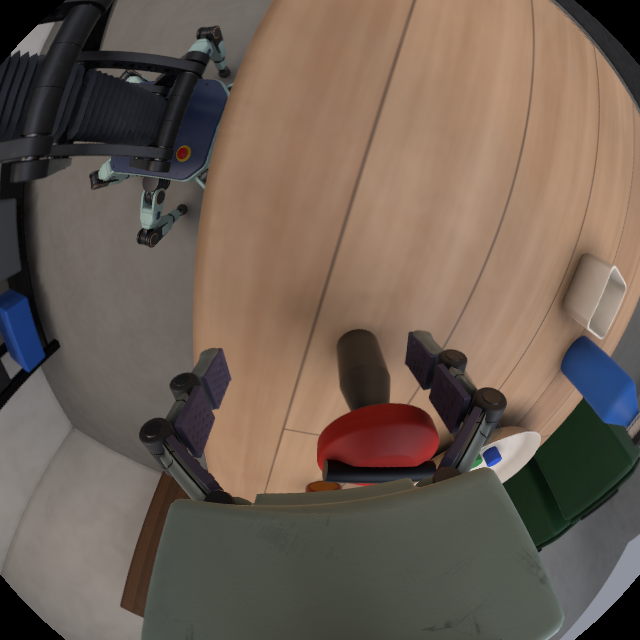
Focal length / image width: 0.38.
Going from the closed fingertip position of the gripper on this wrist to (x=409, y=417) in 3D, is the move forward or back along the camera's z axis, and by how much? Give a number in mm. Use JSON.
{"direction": "back", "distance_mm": 39}

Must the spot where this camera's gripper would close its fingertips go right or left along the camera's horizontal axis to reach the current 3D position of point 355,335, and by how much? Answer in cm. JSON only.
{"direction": "right", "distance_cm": 2.9}

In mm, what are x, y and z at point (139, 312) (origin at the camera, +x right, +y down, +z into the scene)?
(-933, -39, 1037)

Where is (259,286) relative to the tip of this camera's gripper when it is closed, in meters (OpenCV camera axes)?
(-0.044, -0.046, 0.040)

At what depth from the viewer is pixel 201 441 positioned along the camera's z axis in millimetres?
90

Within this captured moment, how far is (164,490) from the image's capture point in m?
1.643

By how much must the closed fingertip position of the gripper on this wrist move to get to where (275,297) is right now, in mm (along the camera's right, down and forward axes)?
(-32, -38, 44)

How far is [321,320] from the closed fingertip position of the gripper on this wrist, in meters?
0.058

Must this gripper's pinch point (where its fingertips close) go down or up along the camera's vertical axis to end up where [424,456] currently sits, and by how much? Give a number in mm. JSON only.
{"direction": "down", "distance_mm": 48}

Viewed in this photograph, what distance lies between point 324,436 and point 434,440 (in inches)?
2.17

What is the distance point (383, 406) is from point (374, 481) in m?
0.039

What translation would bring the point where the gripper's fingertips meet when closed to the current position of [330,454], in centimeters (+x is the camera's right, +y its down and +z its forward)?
(0.7, 4.3, -3.4)

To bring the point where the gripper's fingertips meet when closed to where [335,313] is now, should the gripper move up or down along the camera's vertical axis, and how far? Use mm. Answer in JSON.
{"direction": "up", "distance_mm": 26}

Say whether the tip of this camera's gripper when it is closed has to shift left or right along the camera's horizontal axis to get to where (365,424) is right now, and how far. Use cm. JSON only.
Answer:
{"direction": "right", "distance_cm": 2.1}

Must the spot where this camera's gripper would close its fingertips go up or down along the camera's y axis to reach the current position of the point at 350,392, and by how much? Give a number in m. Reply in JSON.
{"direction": "down", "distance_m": 0.024}

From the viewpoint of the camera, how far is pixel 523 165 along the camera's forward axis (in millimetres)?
123

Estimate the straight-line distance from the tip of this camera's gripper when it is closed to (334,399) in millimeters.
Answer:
113

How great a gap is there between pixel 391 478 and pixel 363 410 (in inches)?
1.56

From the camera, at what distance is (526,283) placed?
173 mm

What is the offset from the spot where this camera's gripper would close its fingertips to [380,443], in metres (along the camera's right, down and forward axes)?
(0.028, 0.033, -0.042)
